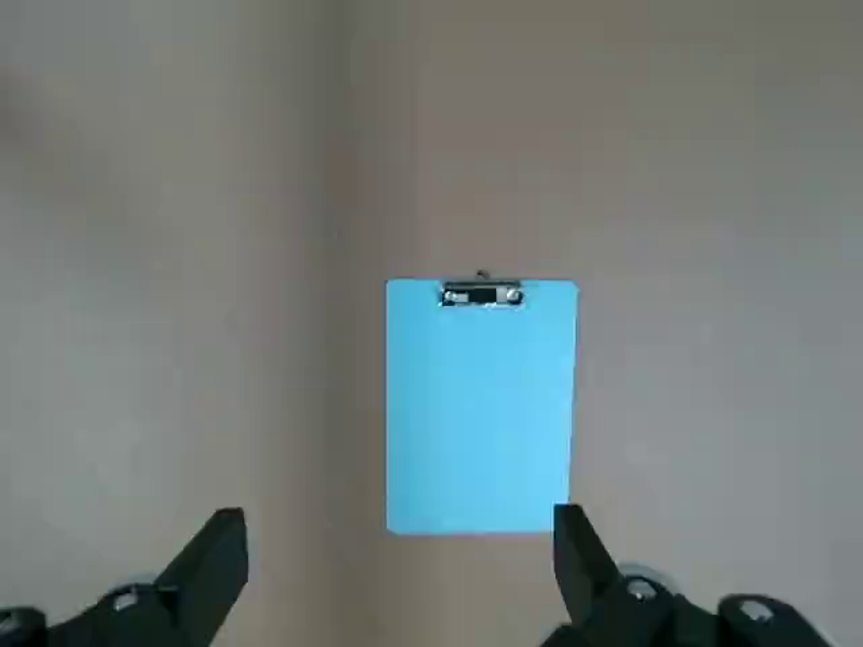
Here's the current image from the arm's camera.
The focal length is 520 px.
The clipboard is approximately 22.3cm in width.
